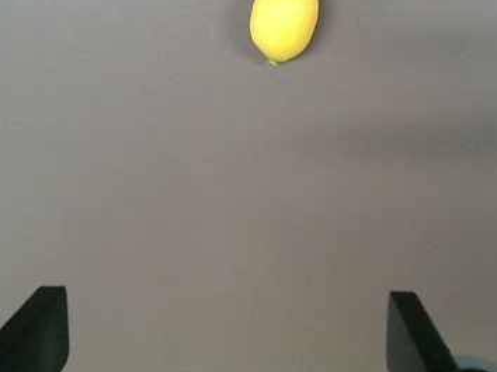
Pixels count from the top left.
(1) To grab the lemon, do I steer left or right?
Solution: right
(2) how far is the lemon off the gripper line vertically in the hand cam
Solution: up 0.127 m
